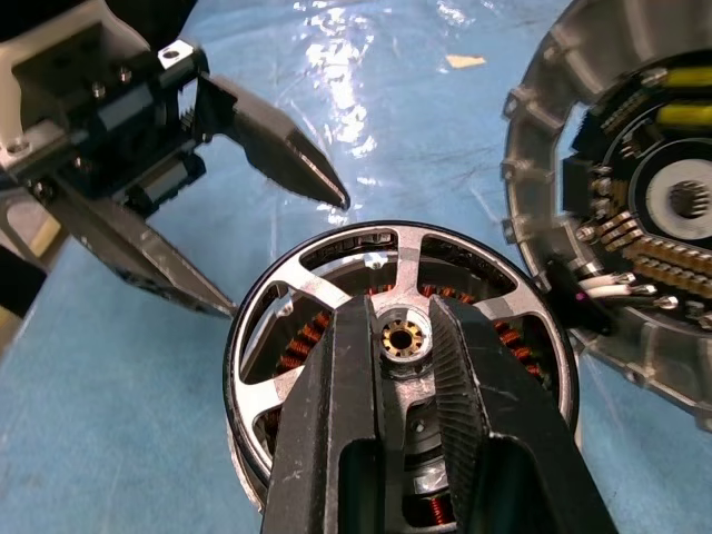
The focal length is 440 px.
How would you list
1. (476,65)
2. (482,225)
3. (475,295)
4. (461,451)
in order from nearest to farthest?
(461,451) < (475,295) < (482,225) < (476,65)

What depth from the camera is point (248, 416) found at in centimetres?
9.2

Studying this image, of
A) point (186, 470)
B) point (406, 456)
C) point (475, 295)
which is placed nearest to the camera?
point (406, 456)

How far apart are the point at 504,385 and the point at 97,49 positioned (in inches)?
6.13

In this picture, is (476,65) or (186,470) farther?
(476,65)

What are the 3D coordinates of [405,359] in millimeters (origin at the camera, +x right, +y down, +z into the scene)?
(12, 19, 98)

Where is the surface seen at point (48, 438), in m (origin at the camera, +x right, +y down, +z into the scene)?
(-0.117, 0.064, 0.169)

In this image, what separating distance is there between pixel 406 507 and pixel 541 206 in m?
0.080

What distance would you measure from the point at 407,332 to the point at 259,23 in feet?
1.614

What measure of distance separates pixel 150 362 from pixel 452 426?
0.507 feet

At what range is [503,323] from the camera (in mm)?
105

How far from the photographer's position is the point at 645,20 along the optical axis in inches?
3.19

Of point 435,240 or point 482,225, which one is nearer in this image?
point 435,240

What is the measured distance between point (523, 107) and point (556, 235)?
3.4cm

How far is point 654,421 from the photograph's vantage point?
0.138 metres

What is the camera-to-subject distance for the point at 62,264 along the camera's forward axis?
251 millimetres

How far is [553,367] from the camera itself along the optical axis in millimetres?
99

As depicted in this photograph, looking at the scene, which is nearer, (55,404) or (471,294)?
(471,294)

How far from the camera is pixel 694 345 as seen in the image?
0.091 meters

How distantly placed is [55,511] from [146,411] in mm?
40

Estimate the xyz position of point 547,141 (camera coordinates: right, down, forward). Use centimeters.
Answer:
(4.9, -3.3, 10.8)

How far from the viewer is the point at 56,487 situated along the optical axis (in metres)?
0.155

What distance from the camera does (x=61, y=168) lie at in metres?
0.137
